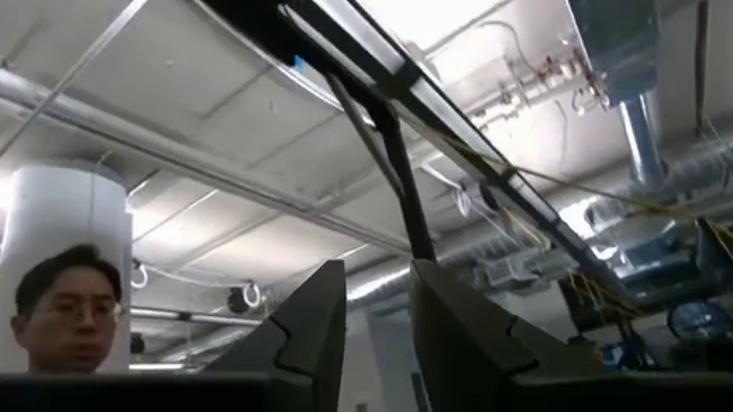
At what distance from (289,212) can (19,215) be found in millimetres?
1934

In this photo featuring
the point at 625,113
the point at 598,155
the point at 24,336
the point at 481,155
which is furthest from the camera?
the point at 598,155

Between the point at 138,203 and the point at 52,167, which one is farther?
the point at 138,203

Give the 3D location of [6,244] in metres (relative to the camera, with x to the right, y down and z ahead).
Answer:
(-2.267, 0.245, 2.730)

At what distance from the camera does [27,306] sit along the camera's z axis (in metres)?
0.837

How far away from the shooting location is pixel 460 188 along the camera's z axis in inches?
184.56

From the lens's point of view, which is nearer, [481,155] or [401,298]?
[481,155]

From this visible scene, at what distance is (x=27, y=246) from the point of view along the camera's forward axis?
8.696 feet

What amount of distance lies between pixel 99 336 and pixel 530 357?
3.157ft

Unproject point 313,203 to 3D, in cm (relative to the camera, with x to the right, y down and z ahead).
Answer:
(-48.6, -1.9, 413.9)

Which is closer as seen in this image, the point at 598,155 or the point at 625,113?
the point at 625,113

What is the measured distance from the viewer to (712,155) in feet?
14.456

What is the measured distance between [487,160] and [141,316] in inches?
151.08

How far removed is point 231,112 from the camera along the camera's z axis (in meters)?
3.102

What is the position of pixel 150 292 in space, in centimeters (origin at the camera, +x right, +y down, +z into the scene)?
(-246.4, 98.7, 506.1)

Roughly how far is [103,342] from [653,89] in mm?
3565

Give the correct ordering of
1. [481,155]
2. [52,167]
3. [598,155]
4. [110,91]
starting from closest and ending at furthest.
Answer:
[481,155] → [110,91] → [52,167] → [598,155]

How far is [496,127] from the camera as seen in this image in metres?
3.625

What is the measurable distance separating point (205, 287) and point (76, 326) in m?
4.736

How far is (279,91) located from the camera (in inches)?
120.10

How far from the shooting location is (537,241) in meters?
5.447

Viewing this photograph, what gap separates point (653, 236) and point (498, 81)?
11.447 feet

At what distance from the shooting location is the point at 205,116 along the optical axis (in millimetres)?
3059
